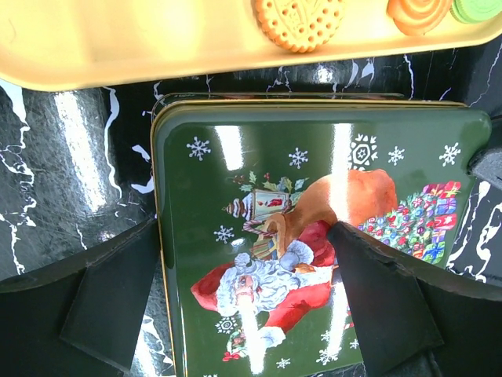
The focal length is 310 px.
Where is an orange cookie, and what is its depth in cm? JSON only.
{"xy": [299, 25], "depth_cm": 15.4}
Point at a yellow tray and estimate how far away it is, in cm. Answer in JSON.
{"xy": [60, 45], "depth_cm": 13.8}
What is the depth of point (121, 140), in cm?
16.6
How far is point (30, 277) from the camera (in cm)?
7.8
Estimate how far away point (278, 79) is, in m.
0.177
